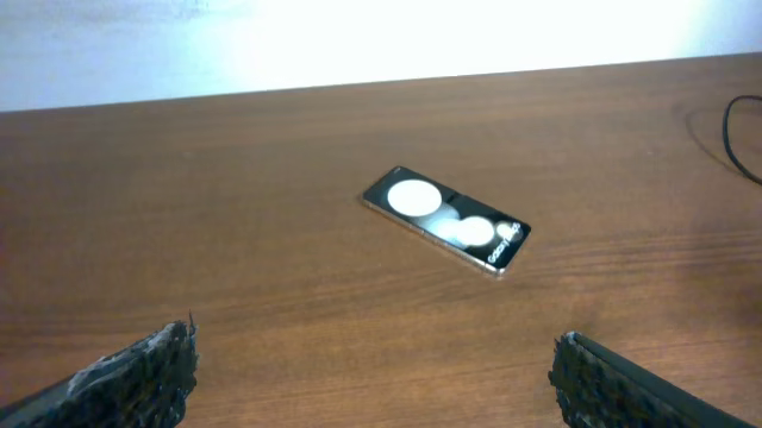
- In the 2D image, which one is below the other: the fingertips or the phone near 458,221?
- The fingertips
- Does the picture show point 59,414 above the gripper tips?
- No
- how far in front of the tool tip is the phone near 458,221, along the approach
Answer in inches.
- 10.7in
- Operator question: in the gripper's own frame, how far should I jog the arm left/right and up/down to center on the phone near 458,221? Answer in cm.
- Right: 7.7cm, down: 10.4cm
